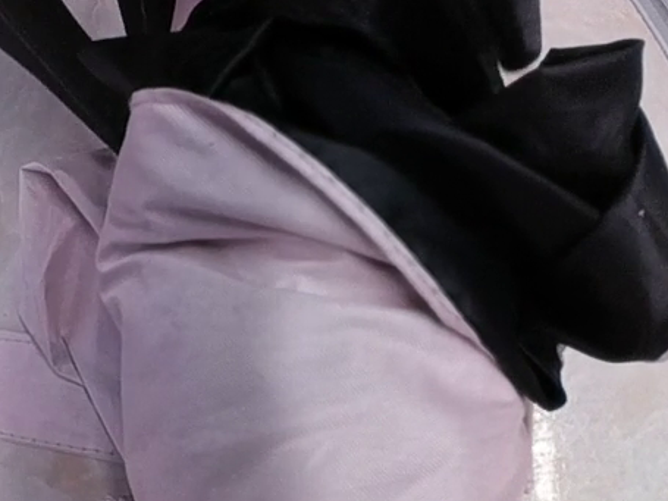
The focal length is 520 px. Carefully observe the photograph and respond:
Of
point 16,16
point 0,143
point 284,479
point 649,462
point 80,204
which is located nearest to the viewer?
point 284,479

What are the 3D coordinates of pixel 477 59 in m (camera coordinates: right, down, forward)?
(0.021, -0.028, 0.070)

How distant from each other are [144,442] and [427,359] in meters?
0.04

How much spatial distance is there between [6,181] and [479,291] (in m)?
0.15

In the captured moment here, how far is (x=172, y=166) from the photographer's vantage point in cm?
6.2

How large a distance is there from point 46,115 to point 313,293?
0.15 meters

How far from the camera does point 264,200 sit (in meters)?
0.06

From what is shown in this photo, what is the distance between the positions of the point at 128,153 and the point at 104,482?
3.23 inches

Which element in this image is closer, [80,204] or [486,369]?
[486,369]

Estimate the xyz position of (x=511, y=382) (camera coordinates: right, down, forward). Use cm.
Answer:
(2.2, 1.6, 6.0)

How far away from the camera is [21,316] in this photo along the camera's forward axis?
0.12 metres

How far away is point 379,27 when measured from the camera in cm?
7.0

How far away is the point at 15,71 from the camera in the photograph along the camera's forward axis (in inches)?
6.82

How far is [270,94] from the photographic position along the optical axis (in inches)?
2.75

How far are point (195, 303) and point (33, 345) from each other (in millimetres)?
90

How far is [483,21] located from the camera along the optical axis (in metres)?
0.07

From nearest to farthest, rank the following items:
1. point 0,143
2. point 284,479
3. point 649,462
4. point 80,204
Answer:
1. point 284,479
2. point 649,462
3. point 80,204
4. point 0,143

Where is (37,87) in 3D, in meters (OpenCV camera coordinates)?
(-0.110, -0.063, 0.167)

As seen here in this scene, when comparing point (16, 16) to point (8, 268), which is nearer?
point (16, 16)

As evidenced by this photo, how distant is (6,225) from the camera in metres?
0.14

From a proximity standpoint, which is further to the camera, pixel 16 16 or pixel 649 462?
pixel 649 462

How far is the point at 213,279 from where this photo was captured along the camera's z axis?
6.1 cm
